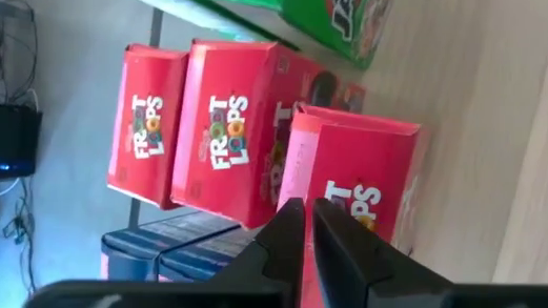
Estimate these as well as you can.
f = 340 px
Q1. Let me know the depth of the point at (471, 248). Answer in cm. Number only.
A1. 19.4

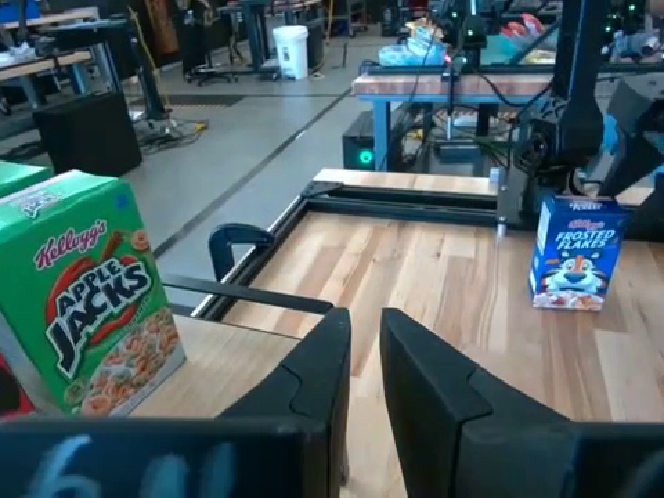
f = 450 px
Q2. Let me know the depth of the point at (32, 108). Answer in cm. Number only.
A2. 349.4

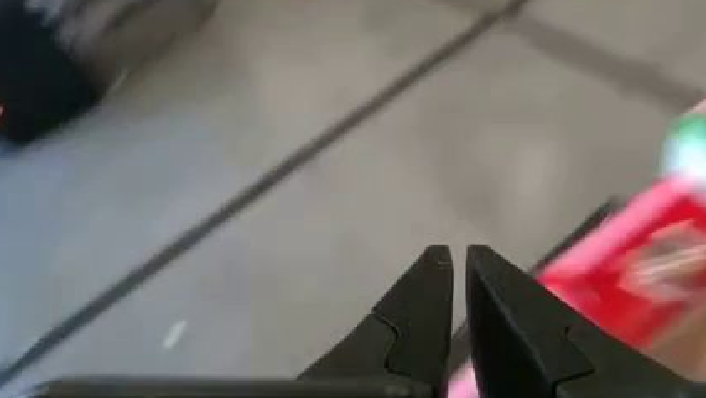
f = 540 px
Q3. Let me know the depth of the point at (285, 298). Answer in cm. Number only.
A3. 158.0

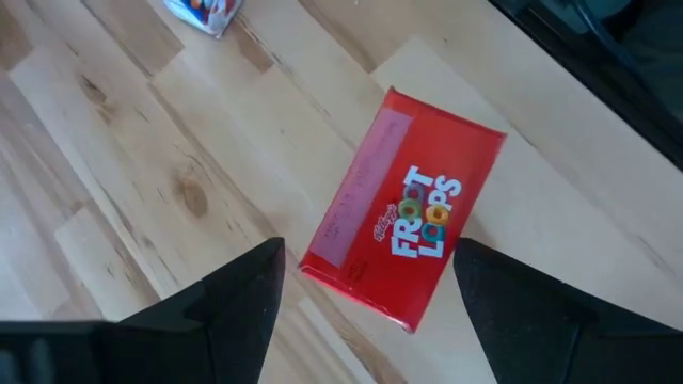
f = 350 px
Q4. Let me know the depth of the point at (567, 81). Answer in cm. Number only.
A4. 22.3

